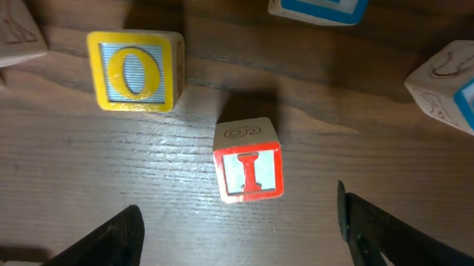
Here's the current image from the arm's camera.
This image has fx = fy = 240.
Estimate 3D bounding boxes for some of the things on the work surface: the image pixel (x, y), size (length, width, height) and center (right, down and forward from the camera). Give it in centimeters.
1. wooden block: [132, 70], [3.1, 3.0, 3.1], [-3.9, -2.9, 10.3] cm
2. wooden block: [247, 154], [3.1, 2.9, 3.1], [0.5, 1.2, 12.3] cm

